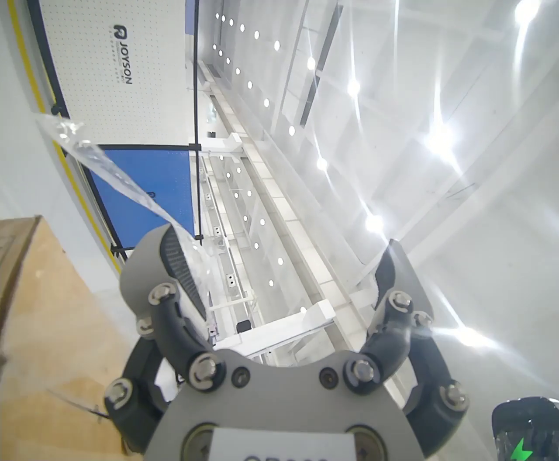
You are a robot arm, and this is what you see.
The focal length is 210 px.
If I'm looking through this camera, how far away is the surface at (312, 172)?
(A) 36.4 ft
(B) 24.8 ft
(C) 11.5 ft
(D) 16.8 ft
(D) 16.8 ft
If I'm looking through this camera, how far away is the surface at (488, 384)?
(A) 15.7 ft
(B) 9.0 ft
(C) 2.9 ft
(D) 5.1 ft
(B) 9.0 ft
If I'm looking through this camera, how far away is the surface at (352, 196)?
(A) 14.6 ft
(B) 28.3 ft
(A) 14.6 ft
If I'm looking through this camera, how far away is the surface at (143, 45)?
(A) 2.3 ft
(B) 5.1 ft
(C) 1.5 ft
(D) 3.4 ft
(B) 5.1 ft
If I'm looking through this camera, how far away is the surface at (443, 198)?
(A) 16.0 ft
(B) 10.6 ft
(B) 10.6 ft
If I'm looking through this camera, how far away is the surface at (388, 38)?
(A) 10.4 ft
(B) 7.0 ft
(A) 10.4 ft
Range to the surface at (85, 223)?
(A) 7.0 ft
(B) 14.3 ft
(A) 7.0 ft
